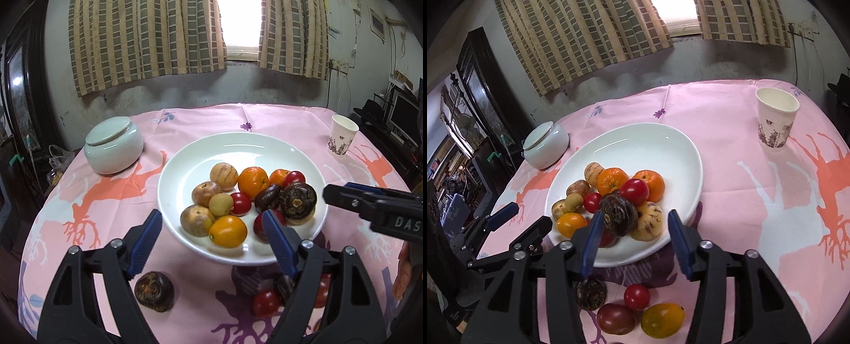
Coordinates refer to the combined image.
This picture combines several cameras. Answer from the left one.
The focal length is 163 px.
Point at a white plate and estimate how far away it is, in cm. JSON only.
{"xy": [182, 164], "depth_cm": 27.4}
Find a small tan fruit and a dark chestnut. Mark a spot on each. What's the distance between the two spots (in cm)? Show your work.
Small tan fruit: at (220, 204), depth ≈ 18.0 cm
Dark chestnut: at (298, 200), depth ≈ 15.5 cm
Difference in the image plane ≈ 8.3 cm
Depth difference = 18.0 - 15.5 = 2.5 cm
Distance = √(difference in the image plane² + depth difference²) = √(8.3² + 2.5²) = 8.7 cm
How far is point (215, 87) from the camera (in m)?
0.848
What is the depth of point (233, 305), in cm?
12.5
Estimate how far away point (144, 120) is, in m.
0.446
